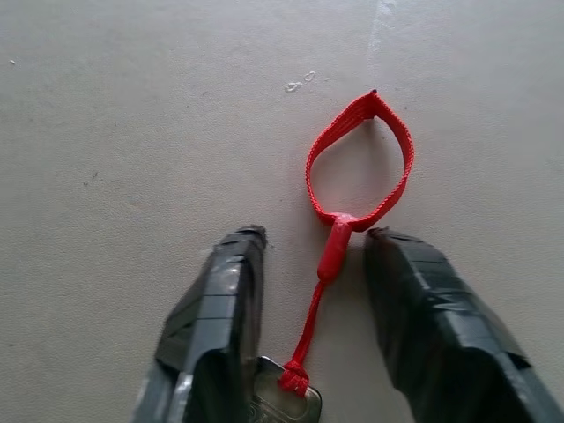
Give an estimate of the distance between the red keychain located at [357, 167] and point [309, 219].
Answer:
2.5 centimetres.
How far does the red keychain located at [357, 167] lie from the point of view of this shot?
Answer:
11.5 centimetres.
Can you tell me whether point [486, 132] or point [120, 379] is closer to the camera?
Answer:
Point [120, 379].
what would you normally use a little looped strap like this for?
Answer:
it's normally used to carry, hang or keep hold of a small item attached to it.
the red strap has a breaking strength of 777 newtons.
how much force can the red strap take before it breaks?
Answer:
the red strap's breaking strength is 777 newtons.
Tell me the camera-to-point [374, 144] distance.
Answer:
11.8 centimetres.
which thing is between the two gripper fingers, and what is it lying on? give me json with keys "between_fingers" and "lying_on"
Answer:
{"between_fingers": "red strap", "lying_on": "grey surface"}
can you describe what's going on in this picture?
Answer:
a red looped strap with a small metal piece at its end is lying on a plain grey surface. two dark gripper fingers reach in from the bottom, one on each side of the strap. there are a few tiny specks on the surface, and not much else is around.
